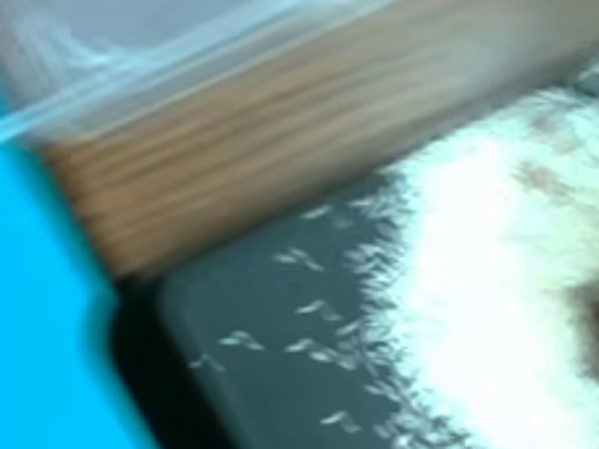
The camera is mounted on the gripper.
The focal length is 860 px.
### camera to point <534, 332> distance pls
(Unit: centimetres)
about 30.2 centimetres

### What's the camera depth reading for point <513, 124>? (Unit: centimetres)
about 28.7 centimetres

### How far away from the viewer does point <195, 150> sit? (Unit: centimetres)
about 33.2 centimetres

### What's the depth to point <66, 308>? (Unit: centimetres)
about 36.2 centimetres

